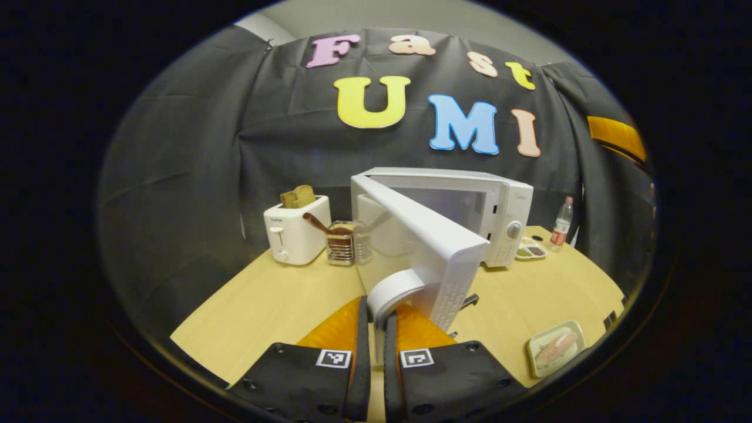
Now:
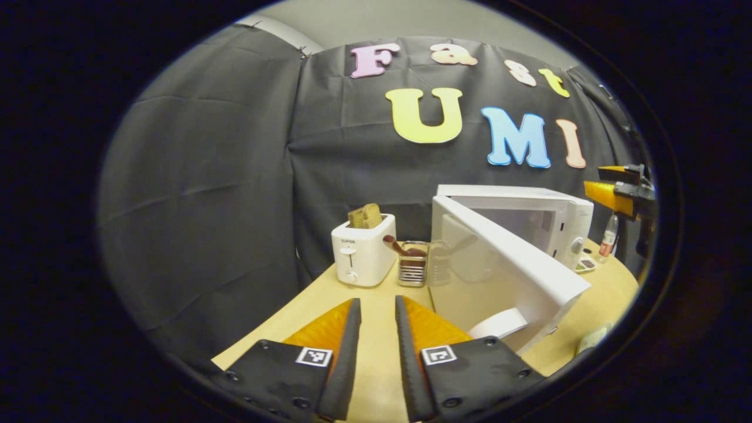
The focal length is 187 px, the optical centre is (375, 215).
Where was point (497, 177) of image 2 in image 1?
[439, 162]
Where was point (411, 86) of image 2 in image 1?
[361, 75]
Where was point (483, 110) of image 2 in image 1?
[430, 97]
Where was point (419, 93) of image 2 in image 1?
[367, 81]
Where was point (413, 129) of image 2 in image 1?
[356, 115]
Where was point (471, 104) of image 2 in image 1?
[419, 92]
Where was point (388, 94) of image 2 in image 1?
[336, 82]
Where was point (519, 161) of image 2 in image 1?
[464, 146]
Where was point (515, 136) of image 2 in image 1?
[462, 123]
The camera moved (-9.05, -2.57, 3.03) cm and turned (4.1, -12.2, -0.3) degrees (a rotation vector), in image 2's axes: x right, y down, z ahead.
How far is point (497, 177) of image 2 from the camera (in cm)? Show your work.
In image 1: (439, 162)
Lens distortion: too large to triangulate
Depth by eye ≈ 70.5 cm
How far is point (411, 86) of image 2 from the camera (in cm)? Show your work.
In image 1: (361, 75)
Lens distortion: too large to triangulate
Depth by eye ≈ 67.7 cm
